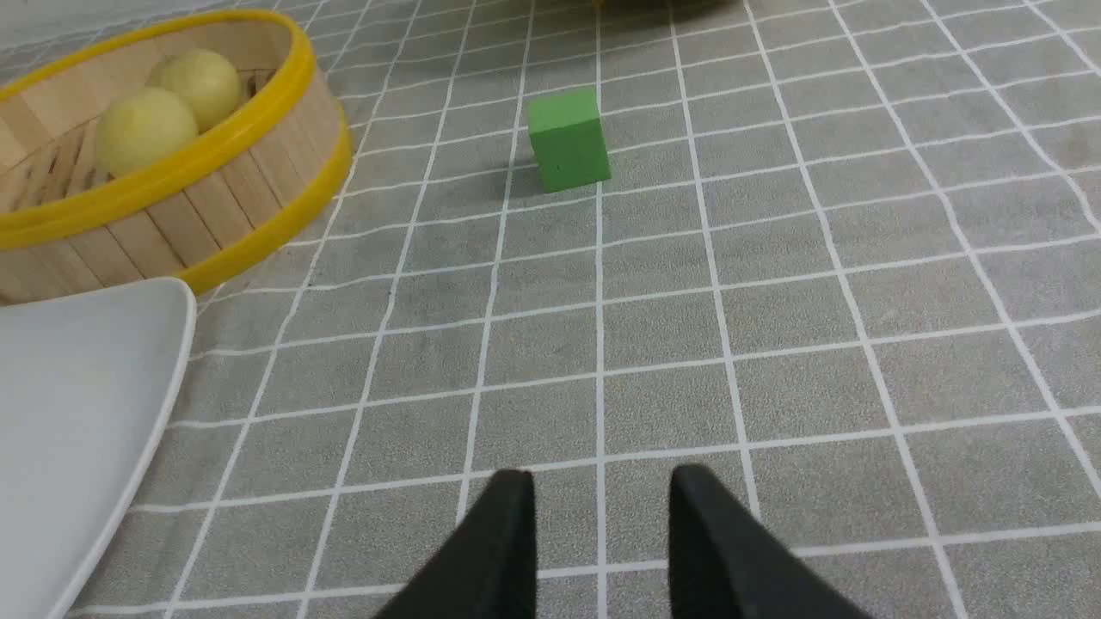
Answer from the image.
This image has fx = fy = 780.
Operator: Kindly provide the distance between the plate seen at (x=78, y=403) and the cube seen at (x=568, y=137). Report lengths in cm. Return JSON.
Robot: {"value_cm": 24.9}
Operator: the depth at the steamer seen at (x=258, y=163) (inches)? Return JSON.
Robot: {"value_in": 15.4}
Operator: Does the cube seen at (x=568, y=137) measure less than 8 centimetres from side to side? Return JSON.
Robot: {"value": true}
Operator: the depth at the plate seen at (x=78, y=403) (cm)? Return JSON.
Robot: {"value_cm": 34.0}
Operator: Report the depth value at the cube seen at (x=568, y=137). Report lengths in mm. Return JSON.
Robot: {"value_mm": 378}
